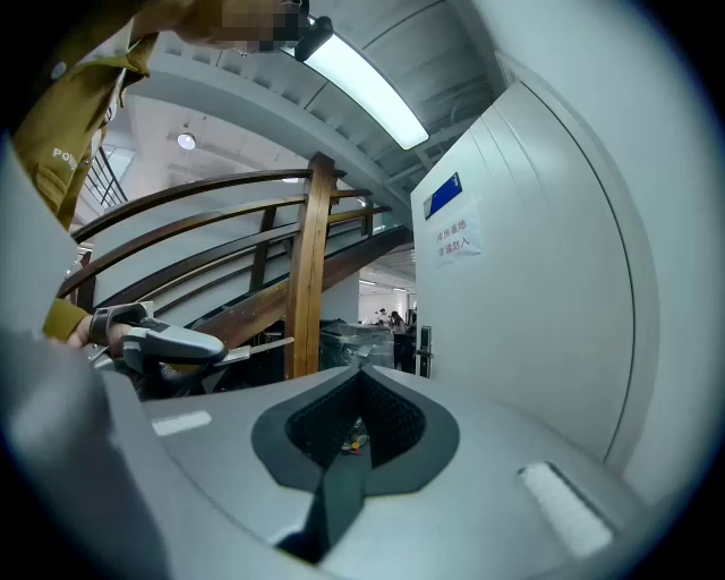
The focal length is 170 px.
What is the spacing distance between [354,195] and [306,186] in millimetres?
447

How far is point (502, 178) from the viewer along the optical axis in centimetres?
42.9

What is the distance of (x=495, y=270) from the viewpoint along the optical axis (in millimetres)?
487

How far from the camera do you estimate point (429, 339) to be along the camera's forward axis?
794mm

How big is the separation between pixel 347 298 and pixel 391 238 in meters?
1.460

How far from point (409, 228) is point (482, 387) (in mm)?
1973

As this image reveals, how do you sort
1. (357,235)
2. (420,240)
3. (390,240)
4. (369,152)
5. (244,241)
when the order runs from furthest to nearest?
1. (357,235)
2. (390,240)
3. (369,152)
4. (420,240)
5. (244,241)

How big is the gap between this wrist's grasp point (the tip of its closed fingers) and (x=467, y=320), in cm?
64.3

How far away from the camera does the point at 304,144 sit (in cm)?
96.3

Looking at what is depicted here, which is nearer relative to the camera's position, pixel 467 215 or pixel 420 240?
pixel 467 215

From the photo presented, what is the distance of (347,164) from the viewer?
1.170 metres

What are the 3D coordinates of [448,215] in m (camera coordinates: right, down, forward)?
(0.389, -0.328, 0.702)

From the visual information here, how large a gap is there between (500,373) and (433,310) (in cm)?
41.0

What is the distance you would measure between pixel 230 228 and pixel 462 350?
2534 mm

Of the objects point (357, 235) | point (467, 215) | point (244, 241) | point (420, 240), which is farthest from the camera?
point (357, 235)

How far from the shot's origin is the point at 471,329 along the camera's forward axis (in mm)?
570

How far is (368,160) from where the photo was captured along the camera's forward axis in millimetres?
1293

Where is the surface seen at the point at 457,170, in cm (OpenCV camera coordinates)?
(42.3, -52.6, 62.4)

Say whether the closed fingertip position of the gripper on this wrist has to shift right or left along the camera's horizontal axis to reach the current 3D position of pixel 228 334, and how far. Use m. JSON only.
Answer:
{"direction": "left", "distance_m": 0.699}

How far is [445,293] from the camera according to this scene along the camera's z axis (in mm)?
720

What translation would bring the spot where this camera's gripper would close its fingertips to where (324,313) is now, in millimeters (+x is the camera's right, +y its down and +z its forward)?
(-577, 340, 2463)

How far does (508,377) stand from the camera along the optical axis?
0.403m

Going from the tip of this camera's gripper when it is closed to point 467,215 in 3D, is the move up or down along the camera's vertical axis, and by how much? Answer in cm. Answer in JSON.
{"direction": "up", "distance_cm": 34.1}

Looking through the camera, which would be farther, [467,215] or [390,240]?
[390,240]

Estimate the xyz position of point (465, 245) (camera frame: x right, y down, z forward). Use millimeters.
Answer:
(409, -169, 616)

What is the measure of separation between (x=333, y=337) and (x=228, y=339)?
0.777m
